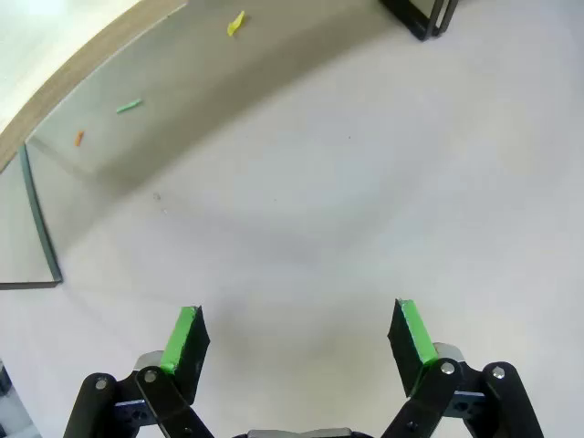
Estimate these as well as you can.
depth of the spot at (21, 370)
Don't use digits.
twenty-three centimetres
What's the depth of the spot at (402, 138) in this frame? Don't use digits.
twenty-three centimetres
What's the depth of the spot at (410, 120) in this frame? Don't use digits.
twenty-three centimetres
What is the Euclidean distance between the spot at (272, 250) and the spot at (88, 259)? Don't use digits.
fifteen centimetres
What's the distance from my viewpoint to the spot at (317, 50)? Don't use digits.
twenty-four centimetres
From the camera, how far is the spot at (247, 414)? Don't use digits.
twenty-two centimetres
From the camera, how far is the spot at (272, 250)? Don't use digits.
twenty-three centimetres
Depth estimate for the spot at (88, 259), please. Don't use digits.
twenty-four centimetres
